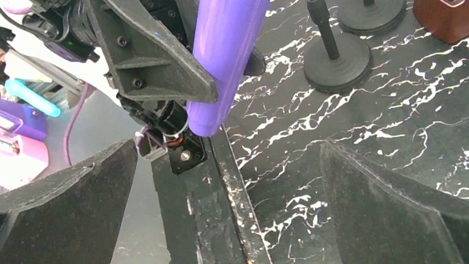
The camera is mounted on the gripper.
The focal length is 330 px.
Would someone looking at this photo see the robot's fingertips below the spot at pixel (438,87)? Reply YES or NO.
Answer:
YES
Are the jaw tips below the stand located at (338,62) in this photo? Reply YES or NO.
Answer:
YES
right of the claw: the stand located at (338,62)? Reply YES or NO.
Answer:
YES
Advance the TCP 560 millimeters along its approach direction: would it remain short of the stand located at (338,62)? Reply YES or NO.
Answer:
NO
